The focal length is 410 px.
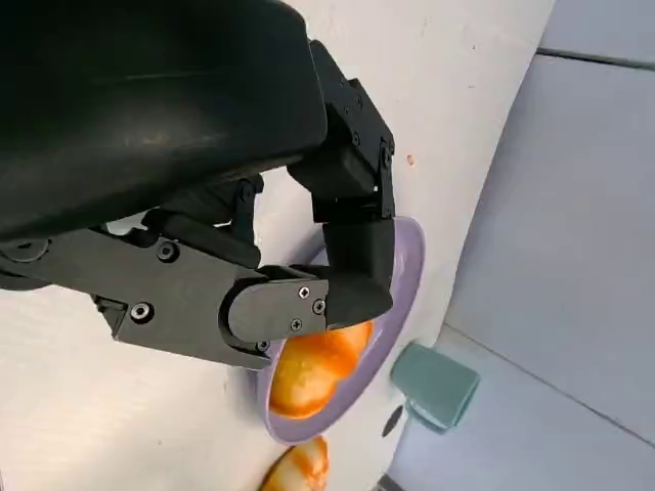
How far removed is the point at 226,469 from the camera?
291mm

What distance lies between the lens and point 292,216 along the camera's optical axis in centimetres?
23.3

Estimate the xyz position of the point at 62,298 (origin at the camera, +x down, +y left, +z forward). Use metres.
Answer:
(0.019, 0.099, 0.147)

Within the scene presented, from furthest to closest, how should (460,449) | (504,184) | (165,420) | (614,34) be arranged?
1. (460,449)
2. (504,184)
3. (614,34)
4. (165,420)

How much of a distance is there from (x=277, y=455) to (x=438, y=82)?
340 mm

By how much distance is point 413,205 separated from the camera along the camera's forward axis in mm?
363

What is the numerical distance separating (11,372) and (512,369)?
1.904ft

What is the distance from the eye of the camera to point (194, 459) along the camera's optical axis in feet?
0.835

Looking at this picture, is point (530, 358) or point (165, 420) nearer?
point (165, 420)

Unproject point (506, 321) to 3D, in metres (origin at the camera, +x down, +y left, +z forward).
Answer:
(0.104, -0.241, 0.559)

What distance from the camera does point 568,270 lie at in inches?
19.36

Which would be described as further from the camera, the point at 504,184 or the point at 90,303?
the point at 504,184

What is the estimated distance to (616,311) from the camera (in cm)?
46.9

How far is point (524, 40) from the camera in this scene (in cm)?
41.7

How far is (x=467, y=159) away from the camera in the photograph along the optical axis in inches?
16.81

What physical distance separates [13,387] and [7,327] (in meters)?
0.026

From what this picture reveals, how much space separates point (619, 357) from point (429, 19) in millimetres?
454

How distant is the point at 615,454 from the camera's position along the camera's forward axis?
0.507 metres

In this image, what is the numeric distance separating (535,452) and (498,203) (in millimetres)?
368

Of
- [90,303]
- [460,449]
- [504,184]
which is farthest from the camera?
[460,449]

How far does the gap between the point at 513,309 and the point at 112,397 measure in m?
0.504

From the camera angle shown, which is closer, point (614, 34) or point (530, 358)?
point (614, 34)

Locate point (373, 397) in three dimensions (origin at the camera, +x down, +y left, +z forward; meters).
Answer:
(0.189, -0.050, 0.504)
